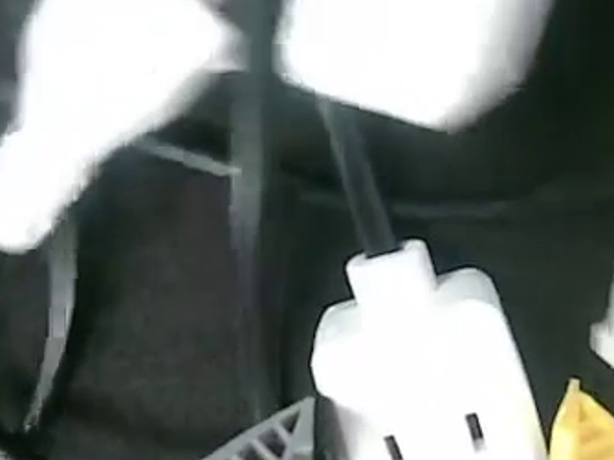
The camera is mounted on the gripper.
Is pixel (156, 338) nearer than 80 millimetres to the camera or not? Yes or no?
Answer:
No
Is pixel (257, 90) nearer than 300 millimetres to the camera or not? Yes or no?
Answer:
Yes
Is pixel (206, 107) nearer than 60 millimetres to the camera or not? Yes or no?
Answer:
No
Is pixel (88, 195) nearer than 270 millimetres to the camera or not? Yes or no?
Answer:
Yes
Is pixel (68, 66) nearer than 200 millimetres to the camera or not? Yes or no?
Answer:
Yes
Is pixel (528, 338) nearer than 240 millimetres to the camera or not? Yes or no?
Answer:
Yes
